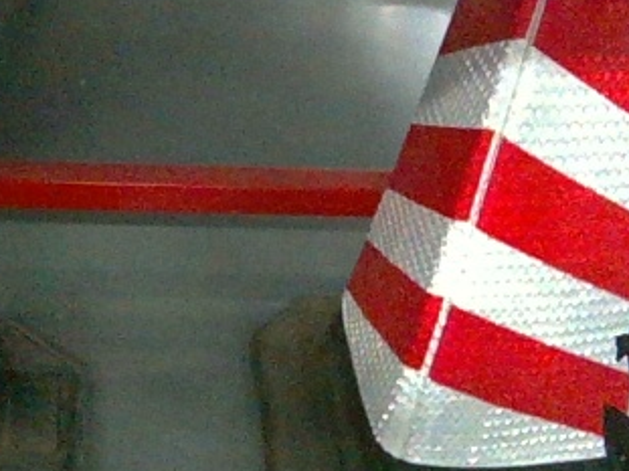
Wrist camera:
> Give me the depth of the surface at <389, 439>. Tell me briefly.
Looks like 66.4 centimeters.
> What's the distance to the surface at <219, 322> from the camera position? Tell me briefly.
It's roughly 89.2 centimeters from the lens.
> Please report the distance between the lens and the surface at <114, 405>. Tell me briefly.
Roughly 78.7 centimeters.
> Say the depth of the surface at <346, 437>. Tell me briefly.
Its depth is about 73.6 centimeters.
> Report the depth value at the surface at <381, 377>. Tell me briefly.
Roughly 67.4 centimeters.
